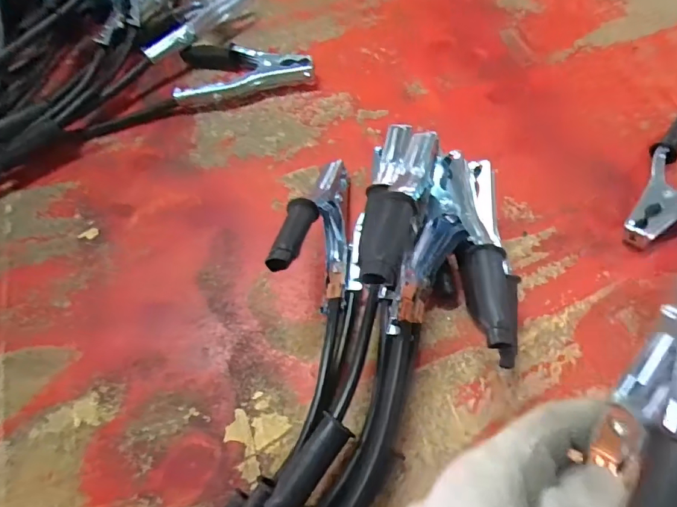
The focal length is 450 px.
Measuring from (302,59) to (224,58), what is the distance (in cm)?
8.9

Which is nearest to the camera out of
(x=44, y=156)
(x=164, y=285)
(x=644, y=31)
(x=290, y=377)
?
(x=290, y=377)

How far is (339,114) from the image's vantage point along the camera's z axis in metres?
0.449

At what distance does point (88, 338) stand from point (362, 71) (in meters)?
0.352

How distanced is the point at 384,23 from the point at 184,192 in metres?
0.292

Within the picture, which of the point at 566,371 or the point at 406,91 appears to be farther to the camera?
the point at 406,91

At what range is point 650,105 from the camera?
1.343 ft

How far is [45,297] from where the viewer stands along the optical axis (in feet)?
1.293

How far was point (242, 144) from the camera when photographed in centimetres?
44.5

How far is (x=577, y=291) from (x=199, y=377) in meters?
0.291

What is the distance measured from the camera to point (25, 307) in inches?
15.43

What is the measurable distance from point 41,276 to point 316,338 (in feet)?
0.783

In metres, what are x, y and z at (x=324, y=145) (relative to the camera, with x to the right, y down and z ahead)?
(-0.012, -0.103, 0.435)

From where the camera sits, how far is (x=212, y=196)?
0.417 metres

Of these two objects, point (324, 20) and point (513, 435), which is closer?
point (513, 435)

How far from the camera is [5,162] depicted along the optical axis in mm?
512

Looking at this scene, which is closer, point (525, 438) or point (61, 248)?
point (525, 438)

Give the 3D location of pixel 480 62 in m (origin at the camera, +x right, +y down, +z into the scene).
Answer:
(0.149, -0.199, 0.458)

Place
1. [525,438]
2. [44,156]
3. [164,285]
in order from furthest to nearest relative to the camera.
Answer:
[44,156] → [164,285] → [525,438]

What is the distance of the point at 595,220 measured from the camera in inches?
14.08

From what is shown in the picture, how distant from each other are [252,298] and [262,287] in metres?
0.012

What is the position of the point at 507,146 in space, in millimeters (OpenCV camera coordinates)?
(158, -100, 407)

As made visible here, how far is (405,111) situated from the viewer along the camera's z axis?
44.1cm
